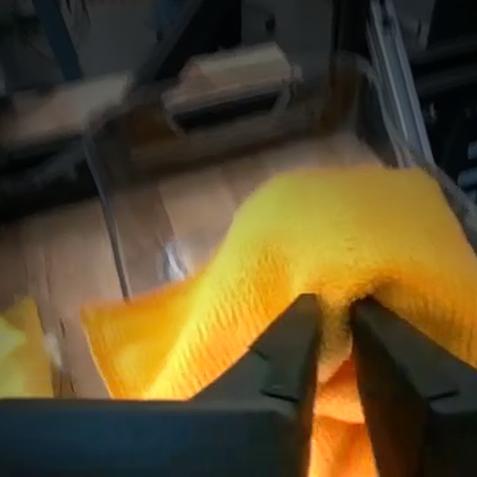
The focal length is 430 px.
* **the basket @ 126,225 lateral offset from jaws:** left 0.136 metres
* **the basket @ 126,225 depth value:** 0.308 metres
